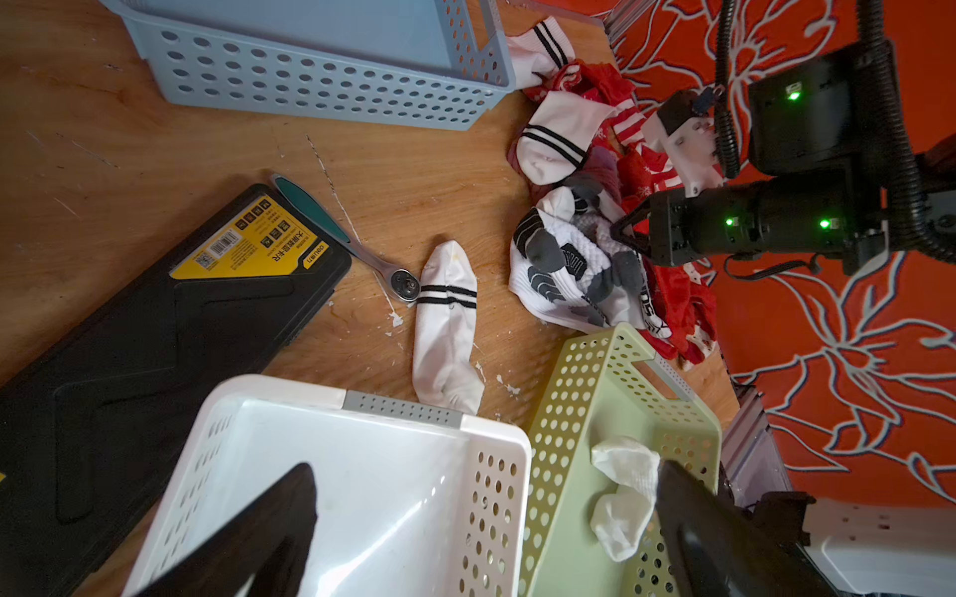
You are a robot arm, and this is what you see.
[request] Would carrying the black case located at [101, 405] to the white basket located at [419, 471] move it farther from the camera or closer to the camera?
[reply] farther
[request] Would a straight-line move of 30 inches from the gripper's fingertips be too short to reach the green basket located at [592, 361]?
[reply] no
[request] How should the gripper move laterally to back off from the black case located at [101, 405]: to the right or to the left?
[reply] right
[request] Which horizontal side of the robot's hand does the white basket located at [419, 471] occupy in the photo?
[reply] left
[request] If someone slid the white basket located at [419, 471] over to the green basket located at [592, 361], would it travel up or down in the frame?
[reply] up
